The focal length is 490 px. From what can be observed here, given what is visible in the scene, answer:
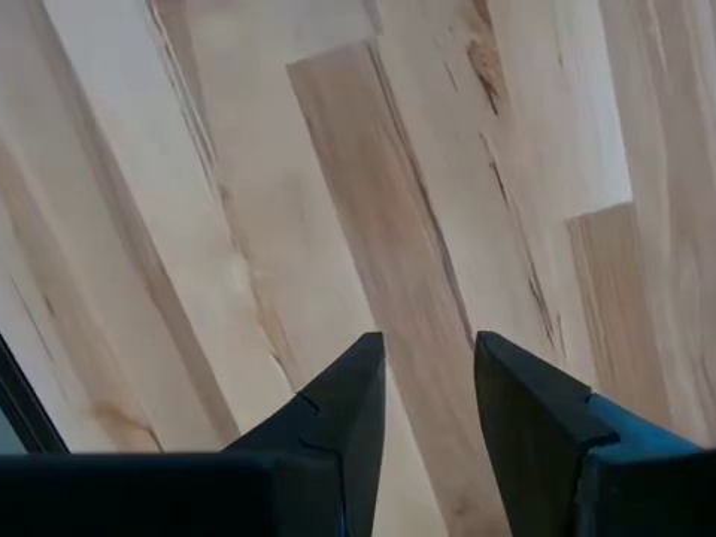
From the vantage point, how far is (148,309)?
0.247m

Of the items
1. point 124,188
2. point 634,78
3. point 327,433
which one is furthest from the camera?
point 124,188

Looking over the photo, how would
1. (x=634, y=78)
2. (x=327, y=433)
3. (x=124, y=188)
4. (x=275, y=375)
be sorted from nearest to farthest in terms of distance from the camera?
(x=327, y=433) < (x=634, y=78) < (x=124, y=188) < (x=275, y=375)

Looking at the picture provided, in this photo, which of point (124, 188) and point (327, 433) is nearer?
point (327, 433)

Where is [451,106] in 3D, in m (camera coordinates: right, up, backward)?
(0.041, 0.070, -0.209)

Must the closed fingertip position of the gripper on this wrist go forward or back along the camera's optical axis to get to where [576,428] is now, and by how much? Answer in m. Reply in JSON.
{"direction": "back", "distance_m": 0.046}

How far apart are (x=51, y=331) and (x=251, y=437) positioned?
238 millimetres

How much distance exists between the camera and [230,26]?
0.681ft

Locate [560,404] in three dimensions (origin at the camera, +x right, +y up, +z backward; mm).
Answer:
(30, -20, -69)

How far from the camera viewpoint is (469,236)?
0.224 m

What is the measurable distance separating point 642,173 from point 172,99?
212 millimetres

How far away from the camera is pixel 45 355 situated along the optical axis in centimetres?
25.9

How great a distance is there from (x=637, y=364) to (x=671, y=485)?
0.226 metres

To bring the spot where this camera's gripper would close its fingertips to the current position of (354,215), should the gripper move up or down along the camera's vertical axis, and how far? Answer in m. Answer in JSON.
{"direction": "up", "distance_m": 0.043}

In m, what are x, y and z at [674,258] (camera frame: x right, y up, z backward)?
(0.150, 0.005, -0.219)

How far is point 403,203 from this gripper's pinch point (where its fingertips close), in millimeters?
124

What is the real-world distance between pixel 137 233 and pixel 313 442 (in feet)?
0.672

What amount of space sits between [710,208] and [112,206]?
27.7 centimetres

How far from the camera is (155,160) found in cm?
22.6

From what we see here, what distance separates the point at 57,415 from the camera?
26.9cm

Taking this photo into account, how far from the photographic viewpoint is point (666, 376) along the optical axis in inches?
9.29

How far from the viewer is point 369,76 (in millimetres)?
209

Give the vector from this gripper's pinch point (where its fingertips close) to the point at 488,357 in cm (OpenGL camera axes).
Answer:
(0.7, 0.2, 1.7)

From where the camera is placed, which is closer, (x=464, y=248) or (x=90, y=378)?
(x=464, y=248)

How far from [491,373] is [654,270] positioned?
0.176 metres

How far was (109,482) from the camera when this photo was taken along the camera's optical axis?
0.036 m
